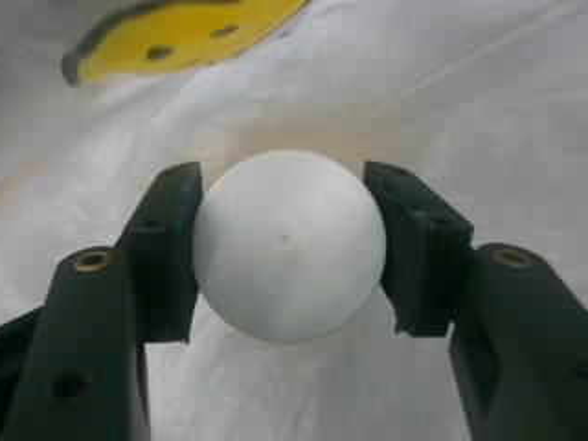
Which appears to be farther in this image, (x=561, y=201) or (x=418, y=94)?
(x=418, y=94)

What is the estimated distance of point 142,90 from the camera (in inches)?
11.84

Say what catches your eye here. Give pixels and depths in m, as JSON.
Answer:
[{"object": "white ball", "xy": [289, 248], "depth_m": 0.092}, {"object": "plastic bag", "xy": [517, 120], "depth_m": 0.197}]

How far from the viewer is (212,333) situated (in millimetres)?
180

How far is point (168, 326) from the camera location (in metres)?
0.085

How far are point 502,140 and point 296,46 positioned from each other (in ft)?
0.525

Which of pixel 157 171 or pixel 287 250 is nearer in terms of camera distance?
pixel 287 250

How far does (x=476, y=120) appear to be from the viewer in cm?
20.4

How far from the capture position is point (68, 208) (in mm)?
262

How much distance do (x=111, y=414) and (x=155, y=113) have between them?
0.278 m

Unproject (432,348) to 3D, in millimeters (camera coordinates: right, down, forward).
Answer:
(51, 47, 151)

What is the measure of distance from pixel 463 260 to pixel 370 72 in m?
0.192

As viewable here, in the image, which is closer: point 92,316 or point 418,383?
point 92,316

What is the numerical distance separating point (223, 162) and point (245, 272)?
0.162 m

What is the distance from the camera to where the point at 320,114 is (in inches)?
9.45

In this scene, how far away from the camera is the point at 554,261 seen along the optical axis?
0.157 meters

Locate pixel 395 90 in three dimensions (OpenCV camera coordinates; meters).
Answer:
(0.057, -0.074, 0.232)

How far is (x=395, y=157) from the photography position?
0.676ft
